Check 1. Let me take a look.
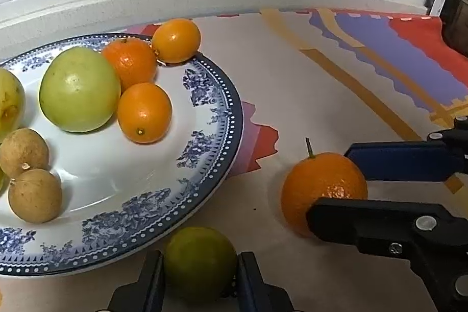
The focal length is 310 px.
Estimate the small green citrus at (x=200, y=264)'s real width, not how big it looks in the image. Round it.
0.03 meters.
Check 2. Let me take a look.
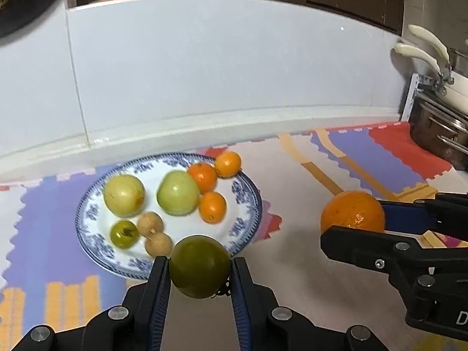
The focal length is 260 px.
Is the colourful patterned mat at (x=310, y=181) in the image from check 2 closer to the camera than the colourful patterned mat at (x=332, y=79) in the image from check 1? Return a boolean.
False
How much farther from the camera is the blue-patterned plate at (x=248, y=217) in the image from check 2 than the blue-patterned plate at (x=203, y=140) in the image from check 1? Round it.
0.12 meters.
